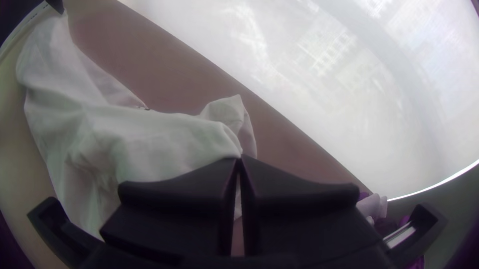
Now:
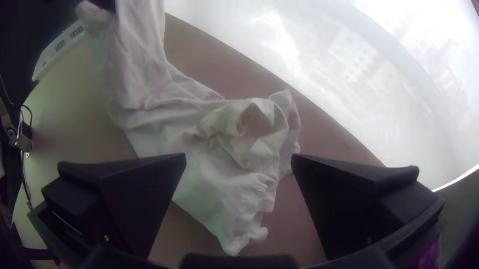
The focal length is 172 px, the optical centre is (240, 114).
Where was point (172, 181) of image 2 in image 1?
on the gripper
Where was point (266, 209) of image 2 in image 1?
hidden
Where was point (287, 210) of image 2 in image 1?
hidden
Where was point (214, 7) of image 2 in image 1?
out of view
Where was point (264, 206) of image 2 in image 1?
hidden
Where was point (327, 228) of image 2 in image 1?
on the gripper
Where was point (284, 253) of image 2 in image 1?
out of view
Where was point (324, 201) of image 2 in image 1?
on the gripper
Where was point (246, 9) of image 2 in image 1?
out of view
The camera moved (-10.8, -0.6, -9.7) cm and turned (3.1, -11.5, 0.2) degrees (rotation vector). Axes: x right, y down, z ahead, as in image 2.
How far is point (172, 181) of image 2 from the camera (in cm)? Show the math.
Match in image 1: it moves with the camera, so can't triangulate
Depth by eye ≈ 8.5 cm
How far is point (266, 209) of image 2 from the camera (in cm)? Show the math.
Match in image 1: hidden, so can't triangulate
Depth by eye ≈ 23.8 cm
